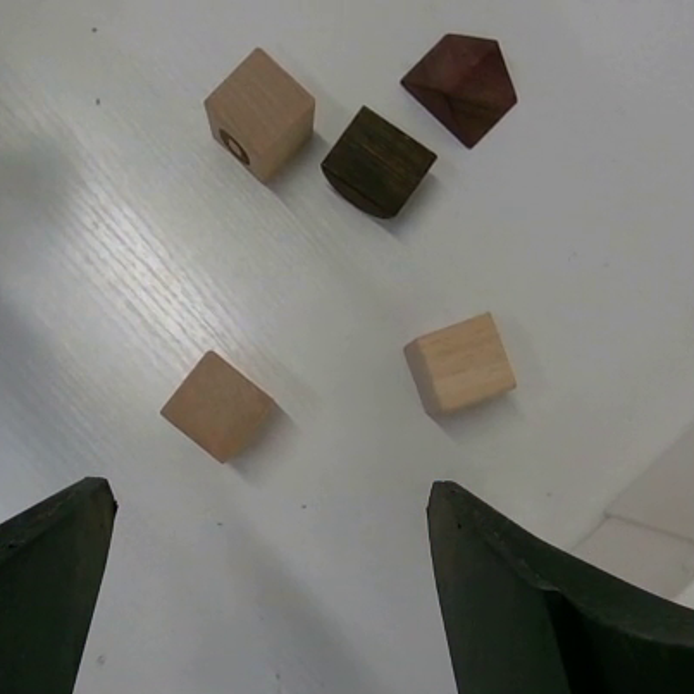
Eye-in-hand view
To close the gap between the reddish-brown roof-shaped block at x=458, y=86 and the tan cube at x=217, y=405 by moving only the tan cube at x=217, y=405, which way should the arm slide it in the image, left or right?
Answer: right
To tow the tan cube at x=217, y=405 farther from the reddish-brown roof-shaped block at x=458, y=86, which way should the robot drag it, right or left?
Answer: left
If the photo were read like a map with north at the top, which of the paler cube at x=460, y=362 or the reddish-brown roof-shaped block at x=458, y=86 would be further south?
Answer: the paler cube
